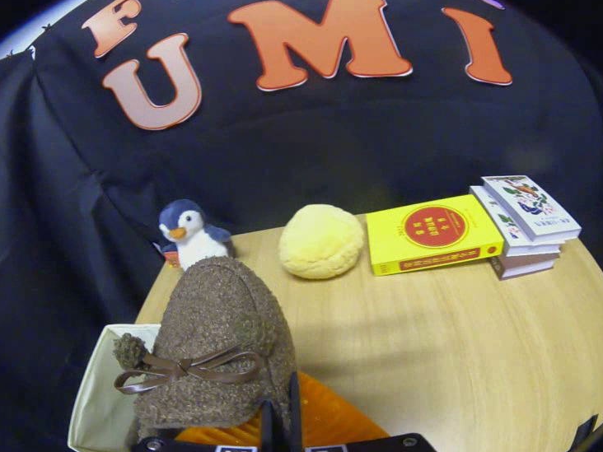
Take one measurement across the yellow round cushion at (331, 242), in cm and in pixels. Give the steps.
Actual size ≈ 16.4 cm
Opposite edges: (278, 242), (365, 242)
Size in the image = 365 - 278 = 87 px
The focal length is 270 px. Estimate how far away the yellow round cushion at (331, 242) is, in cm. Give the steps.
Distance = focal length * actual size / size in the image = 270 * 16.4 / 87 = 50.9 cm
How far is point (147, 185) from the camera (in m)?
0.80
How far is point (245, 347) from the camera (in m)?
0.13
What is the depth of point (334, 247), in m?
0.47
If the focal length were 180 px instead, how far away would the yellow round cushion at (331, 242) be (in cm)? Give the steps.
Distance = focal length * actual size / size in the image = 180 * 16.4 / 87 = 33.9 cm
